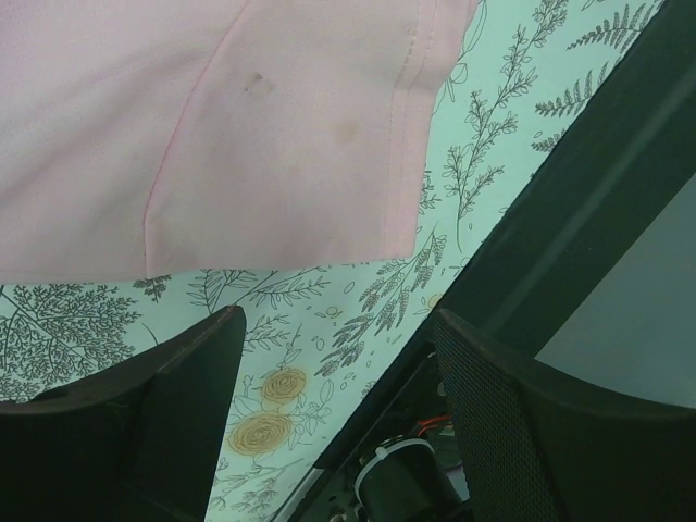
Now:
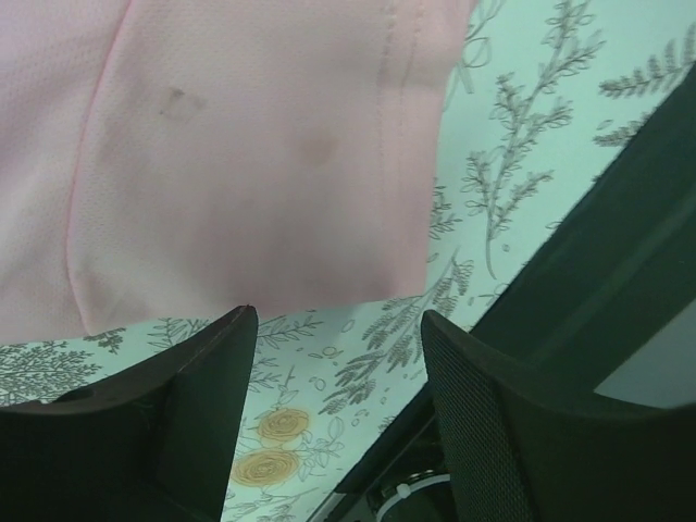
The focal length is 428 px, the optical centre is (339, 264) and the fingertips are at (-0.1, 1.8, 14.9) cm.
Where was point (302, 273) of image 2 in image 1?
[322, 235]
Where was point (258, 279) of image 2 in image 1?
[290, 235]
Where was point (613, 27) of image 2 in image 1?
[543, 67]
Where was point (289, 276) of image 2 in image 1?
[312, 237]
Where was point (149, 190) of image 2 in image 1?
[224, 151]
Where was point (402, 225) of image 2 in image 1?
[399, 200]
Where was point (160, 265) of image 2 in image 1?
[216, 217]
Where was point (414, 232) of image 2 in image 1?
[408, 206]
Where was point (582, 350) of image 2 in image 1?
[523, 322]
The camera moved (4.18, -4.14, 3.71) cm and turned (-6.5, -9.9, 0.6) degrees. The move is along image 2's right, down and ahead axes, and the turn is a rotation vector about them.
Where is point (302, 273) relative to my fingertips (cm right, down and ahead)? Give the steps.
Match in image 1: (322, 235)
Lens distortion: small
Without the rotation = (322, 235) rotated by (6.5, 9.9, -0.6) degrees = (396, 185)
Parallax in x = 396 - 302 = 94 px
Pixels from centre = 396 - 339 = 57 px
Depth = (focal length · move right - pixels from centre · move ahead) / parallax = (428 · 4.18 - 57 · 3.71) / 94 = (1789.04 - 211.47) / 94 = 1577.57 / 94 = 16.8 cm
Right of the camera = (x - centre x) · depth / focal length = (302 - 339) · 16.8 / 428 = -1.5 cm
Down from the camera = (y - centre y) · depth / focal length = (273 - 264) · 16.8 / 428 = 0.4 cm
From the fingertips = (right, down, depth) - fingertips = (-1.5, 0.4, 16.8) - (-0.1, 1.8, 14.9) = (-1.4, -1.4, 1.9) cm
Between the fingers? no
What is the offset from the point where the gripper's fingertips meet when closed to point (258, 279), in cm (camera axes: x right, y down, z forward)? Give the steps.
Match in image 1: (290, 235)
Lens distortion: small
Without the rotation = (290, 235) rotated by (6.5, 9.9, -0.6) degrees = (364, 186)
Parallax in x = 364 - 258 = 106 px
Pixels from centre = 364 - 339 = 25 px
Depth = (focal length · move right - pixels from centre · move ahead) / parallax = (428 · 4.18 - 25 · 3.71) / 106 = (1789.04 - 92.75) / 106 = 1696.29 / 106 = 16.0 cm
Right of the camera = (x - centre x) · depth / focal length = (258 - 339) · 16.0 / 428 = -3.0 cm
Down from the camera = (y - centre y) · depth / focal length = (279 - 264) · 16.0 / 428 = 0.6 cm
From the fingertips = (right, down, depth) - fingertips = (-3.0, 0.6, 16.0) - (-0.1, 1.8, 14.9) = (-2.9, -1.2, 1.1) cm
Between the fingers? no
